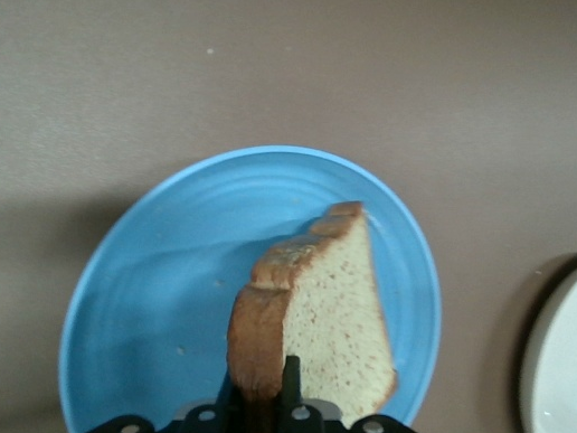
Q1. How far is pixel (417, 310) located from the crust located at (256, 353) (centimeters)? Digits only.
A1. 15.1

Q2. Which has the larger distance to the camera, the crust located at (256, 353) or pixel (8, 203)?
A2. pixel (8, 203)

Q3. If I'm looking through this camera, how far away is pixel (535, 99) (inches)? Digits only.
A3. 12.3

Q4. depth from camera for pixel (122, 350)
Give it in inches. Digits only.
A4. 7.8

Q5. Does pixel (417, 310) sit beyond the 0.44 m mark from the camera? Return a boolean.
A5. false

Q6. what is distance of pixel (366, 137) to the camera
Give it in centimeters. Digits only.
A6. 25.8

